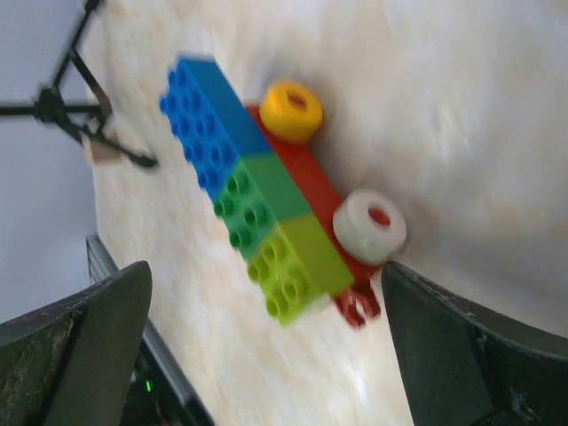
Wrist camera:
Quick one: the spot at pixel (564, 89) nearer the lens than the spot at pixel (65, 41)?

Yes

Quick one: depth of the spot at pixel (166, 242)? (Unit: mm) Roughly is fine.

365 millimetres

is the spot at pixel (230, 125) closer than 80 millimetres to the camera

No

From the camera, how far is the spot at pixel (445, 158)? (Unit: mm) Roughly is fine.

138 millimetres

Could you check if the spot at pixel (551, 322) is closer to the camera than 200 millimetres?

Yes

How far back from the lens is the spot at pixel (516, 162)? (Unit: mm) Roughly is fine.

120 millimetres

